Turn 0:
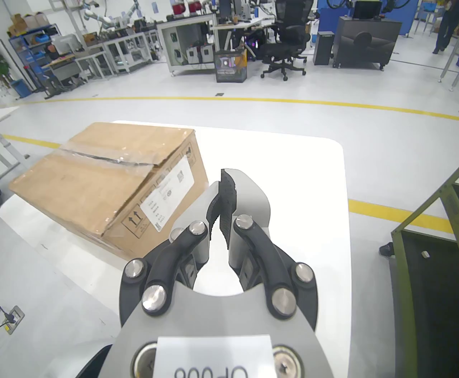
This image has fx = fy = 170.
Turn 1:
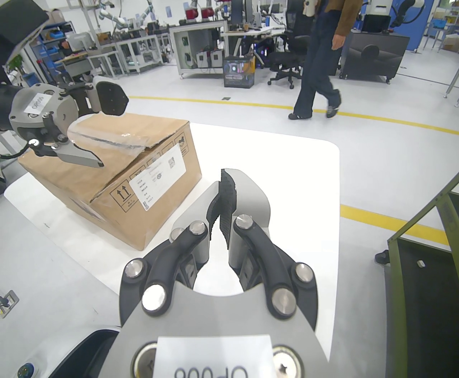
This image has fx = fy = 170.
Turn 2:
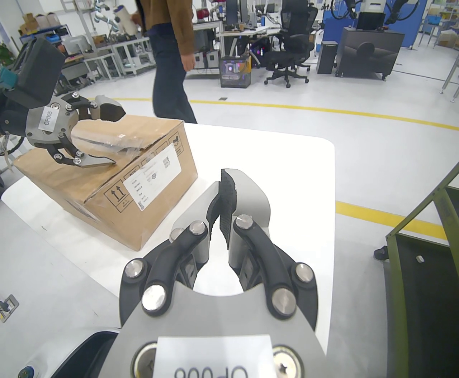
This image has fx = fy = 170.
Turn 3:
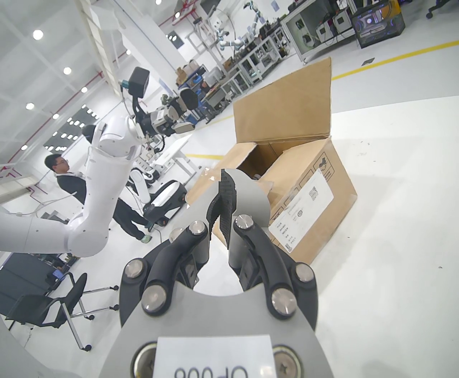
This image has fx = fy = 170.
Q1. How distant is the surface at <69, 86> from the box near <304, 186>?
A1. Roughly 24.8ft.

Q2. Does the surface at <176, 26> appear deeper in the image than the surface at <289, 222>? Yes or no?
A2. Yes.

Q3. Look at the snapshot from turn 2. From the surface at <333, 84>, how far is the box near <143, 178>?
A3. Roughly 10.8ft.

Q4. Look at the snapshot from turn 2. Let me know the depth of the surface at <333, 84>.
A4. Roughly 8.3ft.

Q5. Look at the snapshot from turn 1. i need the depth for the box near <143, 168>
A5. Roughly 1.0ft.

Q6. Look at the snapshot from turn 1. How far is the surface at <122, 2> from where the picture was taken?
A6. Roughly 14.0ft.

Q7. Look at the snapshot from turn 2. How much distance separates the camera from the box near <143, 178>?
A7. Roughly 1.0ft.

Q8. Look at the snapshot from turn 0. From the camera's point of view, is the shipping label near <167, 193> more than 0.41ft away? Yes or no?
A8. Yes.

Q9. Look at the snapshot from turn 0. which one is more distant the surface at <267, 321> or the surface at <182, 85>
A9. The surface at <182, 85>.

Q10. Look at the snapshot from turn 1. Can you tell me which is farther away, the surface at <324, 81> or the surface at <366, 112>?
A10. The surface at <366, 112>.

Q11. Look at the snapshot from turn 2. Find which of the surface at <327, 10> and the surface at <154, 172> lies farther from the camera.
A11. The surface at <327, 10>.

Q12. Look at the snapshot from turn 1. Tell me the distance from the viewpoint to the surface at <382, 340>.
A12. Roughly 2.0ft.

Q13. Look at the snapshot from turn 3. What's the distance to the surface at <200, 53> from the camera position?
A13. Roughly 17.4ft.

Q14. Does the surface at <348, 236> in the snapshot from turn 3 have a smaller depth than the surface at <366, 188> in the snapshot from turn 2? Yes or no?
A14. Yes.

